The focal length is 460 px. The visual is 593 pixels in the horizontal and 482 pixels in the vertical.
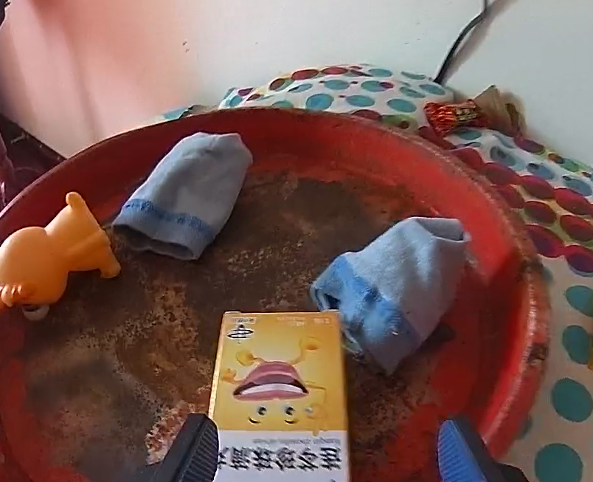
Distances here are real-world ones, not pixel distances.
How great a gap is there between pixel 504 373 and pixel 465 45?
1.086 feet

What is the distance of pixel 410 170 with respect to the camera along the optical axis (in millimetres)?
301

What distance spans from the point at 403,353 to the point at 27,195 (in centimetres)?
26.1

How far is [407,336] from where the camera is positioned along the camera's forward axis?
184 millimetres

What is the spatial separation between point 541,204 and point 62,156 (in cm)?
164.8

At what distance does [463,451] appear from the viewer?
88 millimetres

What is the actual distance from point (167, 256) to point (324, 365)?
0.140 meters

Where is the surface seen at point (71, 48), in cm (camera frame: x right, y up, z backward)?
(-58.7, 52.1, -101.3)

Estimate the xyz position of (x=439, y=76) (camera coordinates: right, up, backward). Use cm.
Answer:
(14.1, 17.0, -42.3)

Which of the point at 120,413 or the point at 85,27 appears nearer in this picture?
the point at 120,413

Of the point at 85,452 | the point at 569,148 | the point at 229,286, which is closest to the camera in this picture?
the point at 85,452

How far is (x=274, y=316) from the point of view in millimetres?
190

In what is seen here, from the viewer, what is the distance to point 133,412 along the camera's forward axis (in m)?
0.189

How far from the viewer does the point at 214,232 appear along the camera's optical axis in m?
0.269

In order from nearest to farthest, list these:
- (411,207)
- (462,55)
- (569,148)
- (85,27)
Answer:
(411,207) < (569,148) < (462,55) < (85,27)

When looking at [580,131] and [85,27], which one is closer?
[580,131]

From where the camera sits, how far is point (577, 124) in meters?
0.342

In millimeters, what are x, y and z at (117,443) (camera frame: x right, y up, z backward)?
(-81, -87, -176)

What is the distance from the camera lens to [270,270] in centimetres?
25.6

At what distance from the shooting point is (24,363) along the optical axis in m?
0.211

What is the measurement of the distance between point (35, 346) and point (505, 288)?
255 millimetres

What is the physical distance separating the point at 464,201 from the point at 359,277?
0.349ft

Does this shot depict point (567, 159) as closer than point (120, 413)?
No
